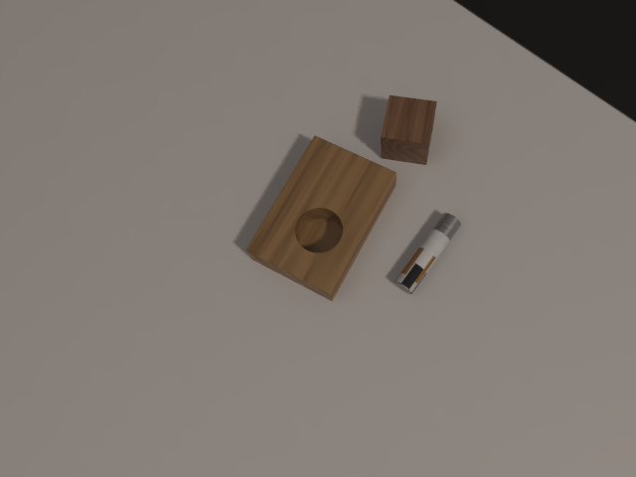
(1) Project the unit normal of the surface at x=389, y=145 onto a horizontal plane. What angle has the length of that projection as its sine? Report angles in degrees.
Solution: 90
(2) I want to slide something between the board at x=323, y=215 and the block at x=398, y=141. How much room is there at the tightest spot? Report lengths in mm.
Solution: 11
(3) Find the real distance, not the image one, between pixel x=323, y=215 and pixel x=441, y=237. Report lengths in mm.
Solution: 61
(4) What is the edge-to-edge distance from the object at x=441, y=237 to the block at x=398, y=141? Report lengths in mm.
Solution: 31
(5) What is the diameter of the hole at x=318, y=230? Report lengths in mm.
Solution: 24
